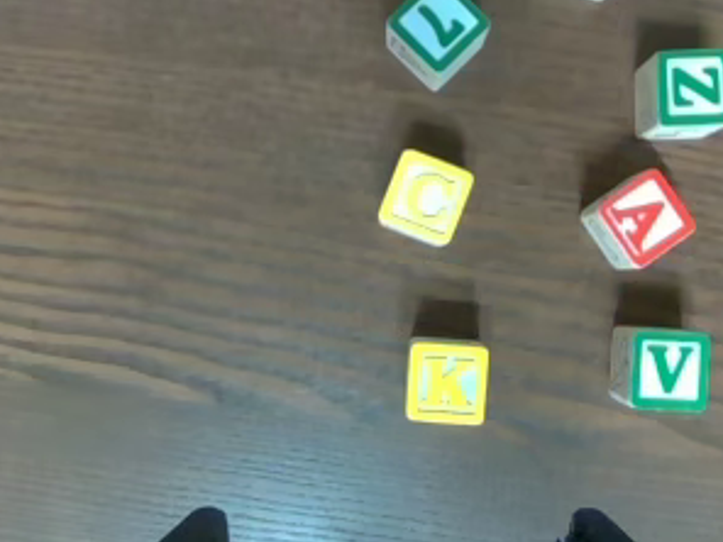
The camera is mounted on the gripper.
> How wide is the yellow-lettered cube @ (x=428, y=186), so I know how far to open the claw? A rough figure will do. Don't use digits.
Three centimetres.
